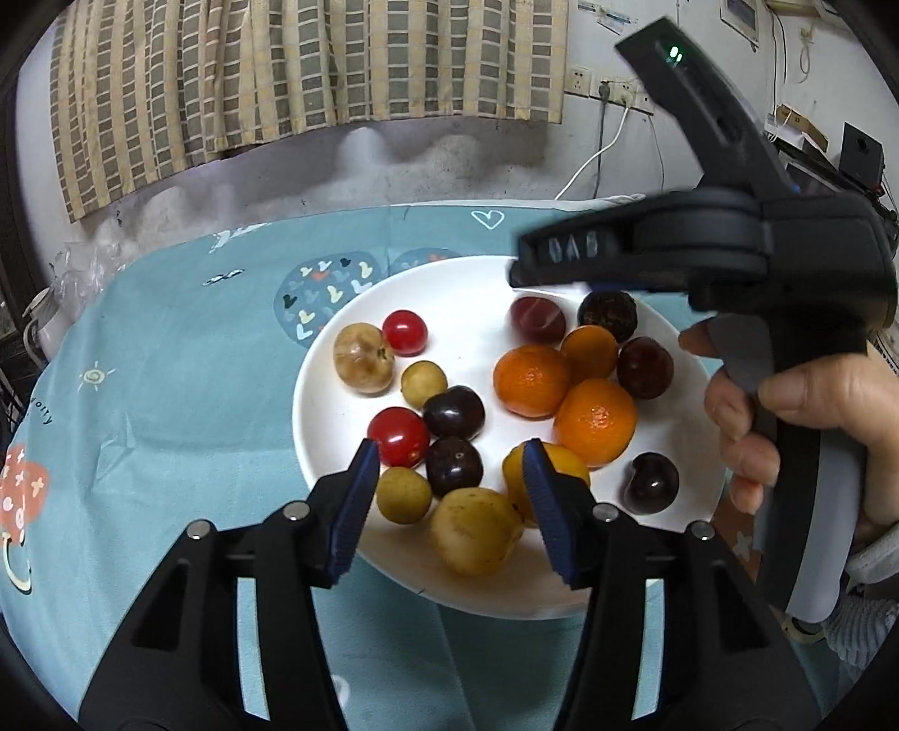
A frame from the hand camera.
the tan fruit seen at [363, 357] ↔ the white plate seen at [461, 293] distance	4.2 inches.
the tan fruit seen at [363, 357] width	1.4 inches.
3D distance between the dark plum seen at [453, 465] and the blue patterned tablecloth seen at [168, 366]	9.9 inches.
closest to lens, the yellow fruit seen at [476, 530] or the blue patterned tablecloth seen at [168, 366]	The yellow fruit.
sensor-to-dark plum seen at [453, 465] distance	5.9 inches.
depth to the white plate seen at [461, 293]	10.4 inches.
